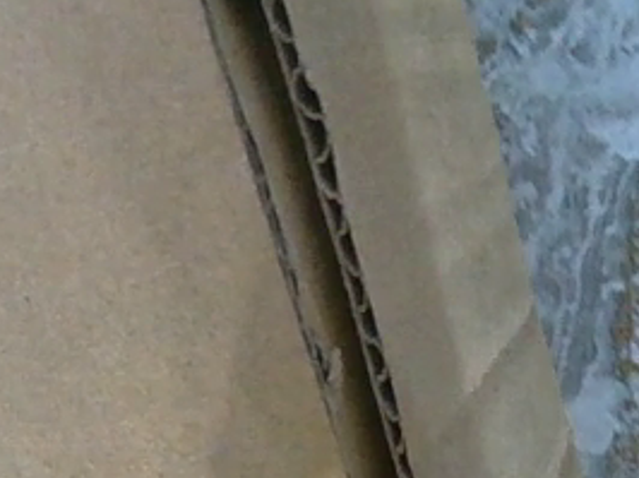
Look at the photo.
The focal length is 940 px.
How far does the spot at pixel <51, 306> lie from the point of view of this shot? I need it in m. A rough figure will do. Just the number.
0.09
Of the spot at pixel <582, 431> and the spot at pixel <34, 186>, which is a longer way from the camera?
spot at pixel <582, 431>
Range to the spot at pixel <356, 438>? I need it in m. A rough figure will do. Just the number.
0.09
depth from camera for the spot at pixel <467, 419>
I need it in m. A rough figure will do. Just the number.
0.10
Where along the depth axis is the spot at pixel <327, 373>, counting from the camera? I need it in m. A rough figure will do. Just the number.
0.09
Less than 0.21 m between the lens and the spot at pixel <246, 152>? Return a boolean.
true
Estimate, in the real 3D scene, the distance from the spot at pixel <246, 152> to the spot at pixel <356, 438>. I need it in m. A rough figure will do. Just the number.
0.03
